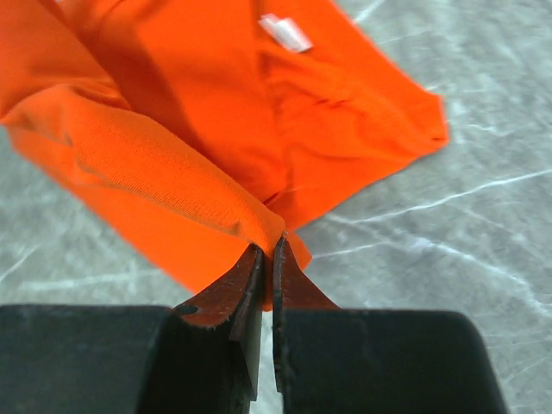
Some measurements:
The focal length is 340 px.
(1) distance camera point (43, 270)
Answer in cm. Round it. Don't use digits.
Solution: thirty-one centimetres
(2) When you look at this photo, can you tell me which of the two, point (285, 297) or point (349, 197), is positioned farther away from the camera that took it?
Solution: point (349, 197)
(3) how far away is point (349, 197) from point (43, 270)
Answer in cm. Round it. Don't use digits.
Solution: twenty-eight centimetres
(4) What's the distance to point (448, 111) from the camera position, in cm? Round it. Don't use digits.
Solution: twenty-two centimetres
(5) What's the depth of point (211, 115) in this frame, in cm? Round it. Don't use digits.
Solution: twenty-three centimetres
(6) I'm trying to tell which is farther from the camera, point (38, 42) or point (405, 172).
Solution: point (405, 172)
